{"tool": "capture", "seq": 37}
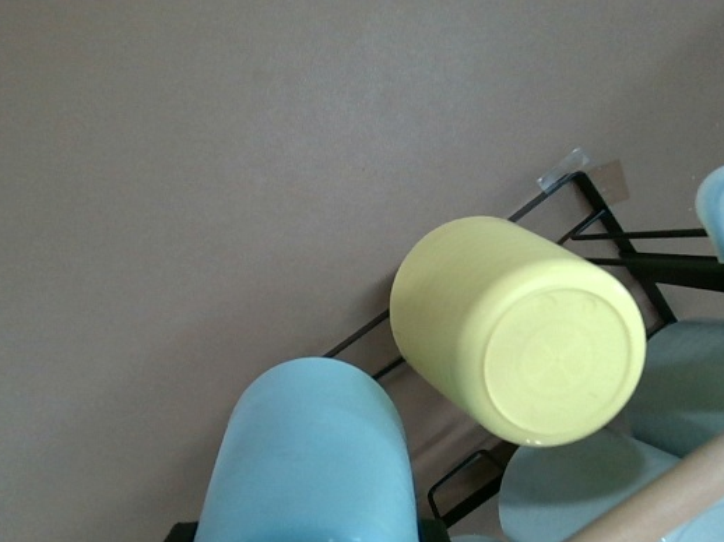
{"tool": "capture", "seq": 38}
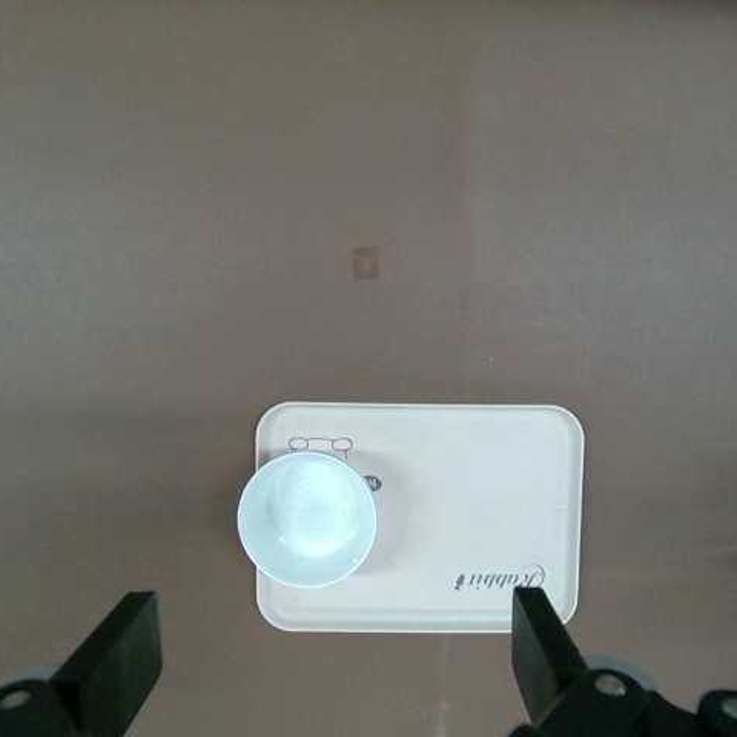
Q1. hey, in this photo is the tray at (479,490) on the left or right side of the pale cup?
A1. right

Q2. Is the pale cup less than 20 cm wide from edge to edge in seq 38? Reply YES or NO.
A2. YES

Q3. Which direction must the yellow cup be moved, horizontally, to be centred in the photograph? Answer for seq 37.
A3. left

